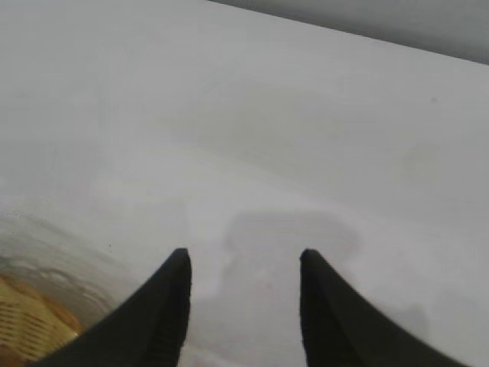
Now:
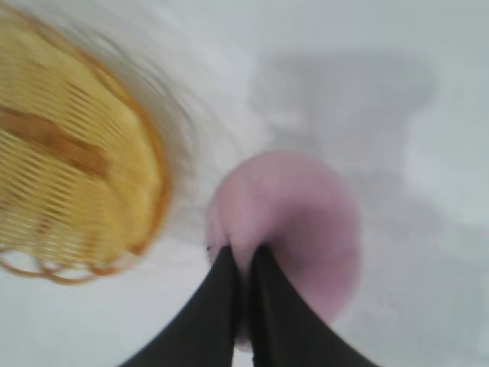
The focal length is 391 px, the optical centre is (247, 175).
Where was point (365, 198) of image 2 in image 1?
hidden
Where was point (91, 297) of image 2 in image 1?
out of view
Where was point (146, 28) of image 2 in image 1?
out of view
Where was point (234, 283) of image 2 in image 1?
on the gripper
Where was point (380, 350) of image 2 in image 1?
out of view
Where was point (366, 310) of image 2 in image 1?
out of view
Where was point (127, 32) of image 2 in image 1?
out of view
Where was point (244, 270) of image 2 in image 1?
on the gripper
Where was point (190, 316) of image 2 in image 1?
on the gripper
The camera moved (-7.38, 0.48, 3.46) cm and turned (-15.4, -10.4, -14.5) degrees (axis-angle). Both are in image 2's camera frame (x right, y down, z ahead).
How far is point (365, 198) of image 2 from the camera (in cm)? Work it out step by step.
Same point in image 1: hidden, so can't triangulate
Estimated depth: about 17.1 cm
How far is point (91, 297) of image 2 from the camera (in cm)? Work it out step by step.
Same point in image 1: out of view, so can't triangulate
Estimated depth: about 20.5 cm
